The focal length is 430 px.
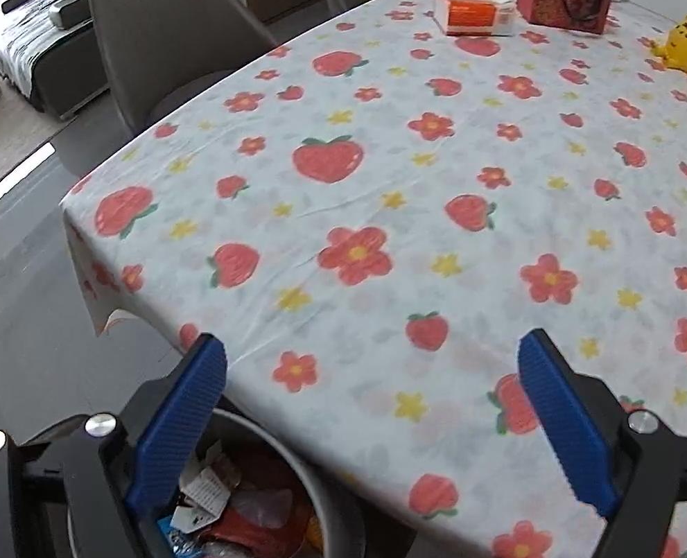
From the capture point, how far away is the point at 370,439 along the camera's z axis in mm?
294

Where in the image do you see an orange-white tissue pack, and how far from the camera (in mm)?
(475, 12), 585 mm

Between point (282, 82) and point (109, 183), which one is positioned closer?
point (109, 183)

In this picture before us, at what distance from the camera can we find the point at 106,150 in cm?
173.6

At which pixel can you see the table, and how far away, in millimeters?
(437, 190), 424 millimeters

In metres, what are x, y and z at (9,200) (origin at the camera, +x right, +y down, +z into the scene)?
(-1.672, -0.318, 1.605)

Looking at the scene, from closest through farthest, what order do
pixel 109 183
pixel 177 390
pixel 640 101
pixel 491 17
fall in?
pixel 177 390
pixel 109 183
pixel 640 101
pixel 491 17

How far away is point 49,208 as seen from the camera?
1.554 meters

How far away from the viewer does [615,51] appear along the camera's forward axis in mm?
613

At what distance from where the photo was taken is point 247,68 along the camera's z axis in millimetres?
591

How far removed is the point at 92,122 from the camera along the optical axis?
1877 millimetres

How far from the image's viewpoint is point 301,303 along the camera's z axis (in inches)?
14.17

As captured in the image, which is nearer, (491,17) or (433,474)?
(433,474)

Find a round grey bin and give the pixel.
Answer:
(335, 511)

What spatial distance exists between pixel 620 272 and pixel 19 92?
3.442 metres

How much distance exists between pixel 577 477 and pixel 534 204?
383mm

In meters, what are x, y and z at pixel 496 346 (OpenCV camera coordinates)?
(0.122, 0.057, 0.326)

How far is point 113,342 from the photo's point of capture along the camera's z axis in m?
1.203

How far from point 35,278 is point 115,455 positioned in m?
1.725

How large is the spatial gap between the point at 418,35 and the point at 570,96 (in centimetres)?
28.2
